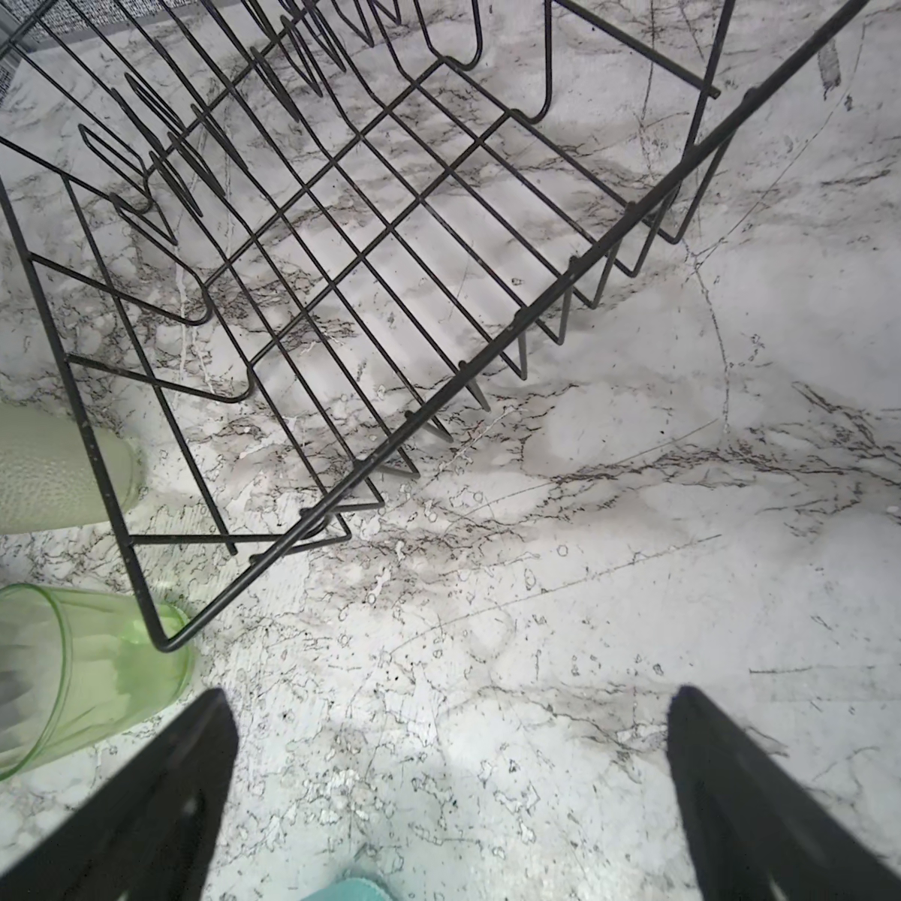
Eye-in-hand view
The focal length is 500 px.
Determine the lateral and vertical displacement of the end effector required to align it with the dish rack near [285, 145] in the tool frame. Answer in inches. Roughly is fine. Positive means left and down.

(+5, -4)

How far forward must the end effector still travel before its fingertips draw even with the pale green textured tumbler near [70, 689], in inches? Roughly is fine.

4

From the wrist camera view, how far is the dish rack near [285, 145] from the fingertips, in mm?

437

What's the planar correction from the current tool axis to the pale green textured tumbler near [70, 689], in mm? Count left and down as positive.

(+173, +119)

